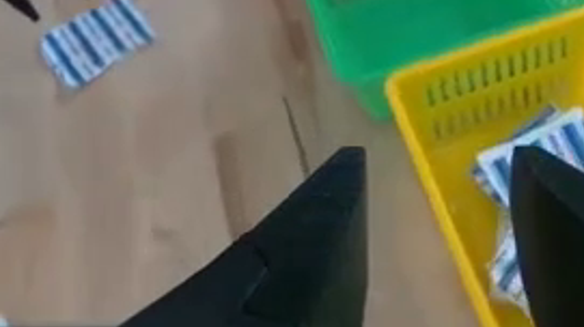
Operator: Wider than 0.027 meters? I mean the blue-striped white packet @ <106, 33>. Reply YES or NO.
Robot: YES
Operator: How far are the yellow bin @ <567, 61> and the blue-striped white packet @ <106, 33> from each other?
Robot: distance from the yellow bin @ <567, 61> to the blue-striped white packet @ <106, 33> is roughly 0.285 meters
